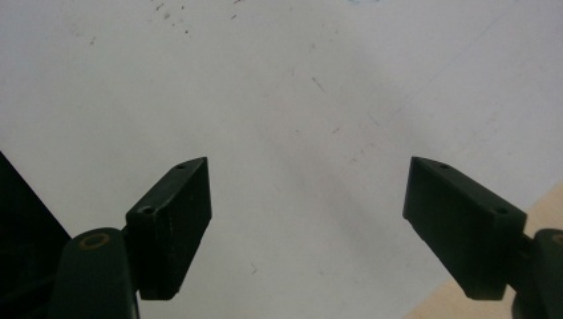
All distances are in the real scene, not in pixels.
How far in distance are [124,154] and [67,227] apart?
7.9cm

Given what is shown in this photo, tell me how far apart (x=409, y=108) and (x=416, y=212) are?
143mm

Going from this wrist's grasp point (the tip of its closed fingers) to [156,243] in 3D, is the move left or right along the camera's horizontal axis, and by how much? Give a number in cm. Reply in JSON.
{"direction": "left", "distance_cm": 3.9}

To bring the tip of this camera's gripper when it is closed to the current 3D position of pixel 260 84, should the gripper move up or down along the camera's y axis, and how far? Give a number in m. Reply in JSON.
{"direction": "up", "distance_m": 0.067}

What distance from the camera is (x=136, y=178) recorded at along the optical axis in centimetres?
23.9

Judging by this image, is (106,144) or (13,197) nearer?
(106,144)

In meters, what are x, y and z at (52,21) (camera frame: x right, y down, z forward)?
(-0.198, -0.119, 0.248)

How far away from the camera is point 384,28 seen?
23.1 centimetres

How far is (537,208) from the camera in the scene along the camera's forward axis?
8.62 inches

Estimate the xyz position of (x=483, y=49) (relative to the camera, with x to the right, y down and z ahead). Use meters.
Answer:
(0.160, -0.086, 0.225)

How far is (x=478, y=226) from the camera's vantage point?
0.073m

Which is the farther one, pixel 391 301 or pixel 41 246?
pixel 41 246

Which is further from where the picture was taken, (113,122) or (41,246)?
(41,246)

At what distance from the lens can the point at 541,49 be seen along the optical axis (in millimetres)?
223

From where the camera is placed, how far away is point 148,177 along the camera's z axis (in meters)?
0.238

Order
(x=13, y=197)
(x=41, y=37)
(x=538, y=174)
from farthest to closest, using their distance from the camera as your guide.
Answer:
(x=13, y=197)
(x=41, y=37)
(x=538, y=174)

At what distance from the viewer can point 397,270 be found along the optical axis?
0.224 meters

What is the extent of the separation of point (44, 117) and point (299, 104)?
0.218 metres

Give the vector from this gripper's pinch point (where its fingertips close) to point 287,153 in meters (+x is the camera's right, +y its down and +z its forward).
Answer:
(-0.004, -0.011, 0.120)

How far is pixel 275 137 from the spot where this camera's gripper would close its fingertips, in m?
0.124

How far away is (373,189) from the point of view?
8.93 inches

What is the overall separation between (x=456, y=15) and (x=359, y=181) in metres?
0.153

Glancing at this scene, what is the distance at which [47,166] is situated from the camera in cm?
24.4

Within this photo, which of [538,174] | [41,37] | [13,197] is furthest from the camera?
[13,197]

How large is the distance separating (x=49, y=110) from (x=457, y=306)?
370mm

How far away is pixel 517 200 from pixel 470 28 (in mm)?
138

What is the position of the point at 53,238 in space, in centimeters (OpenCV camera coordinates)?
(-29.7, 10.4, 37.4)
